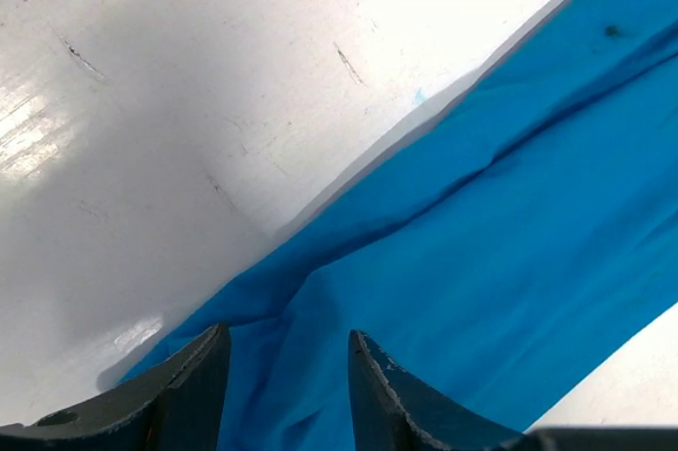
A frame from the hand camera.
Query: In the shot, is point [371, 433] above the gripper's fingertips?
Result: no
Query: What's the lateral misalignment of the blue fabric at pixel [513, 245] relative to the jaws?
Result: right by 3.9 inches
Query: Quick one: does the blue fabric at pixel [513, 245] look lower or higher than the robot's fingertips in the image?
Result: higher
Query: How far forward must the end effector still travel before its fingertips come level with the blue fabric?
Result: about 2.5 inches
